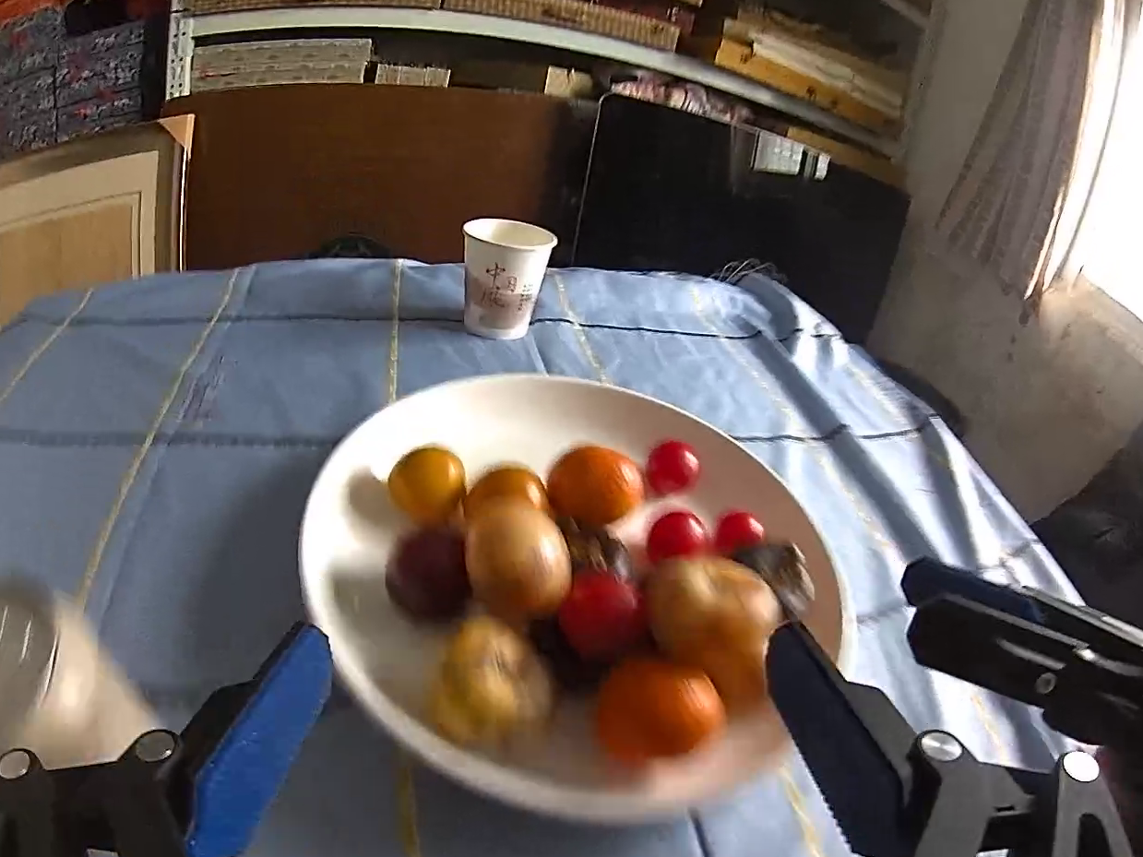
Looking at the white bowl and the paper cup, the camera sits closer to the white bowl.
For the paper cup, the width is 6.0 cm.
